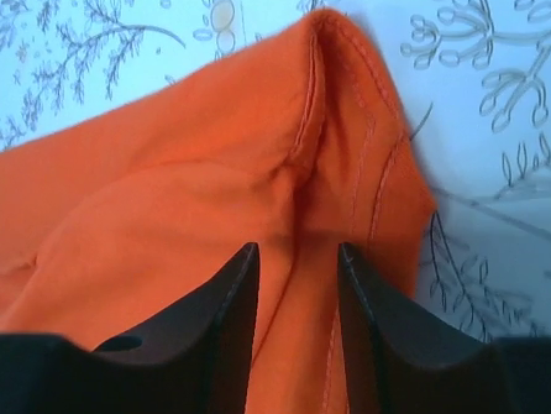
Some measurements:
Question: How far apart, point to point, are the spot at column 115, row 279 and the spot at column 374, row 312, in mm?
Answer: 171

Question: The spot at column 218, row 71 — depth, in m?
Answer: 0.17

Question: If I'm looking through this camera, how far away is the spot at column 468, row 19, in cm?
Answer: 12

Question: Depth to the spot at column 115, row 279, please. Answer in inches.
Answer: 9

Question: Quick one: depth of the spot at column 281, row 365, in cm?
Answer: 17

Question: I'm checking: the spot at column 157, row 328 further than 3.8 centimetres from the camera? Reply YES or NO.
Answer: YES

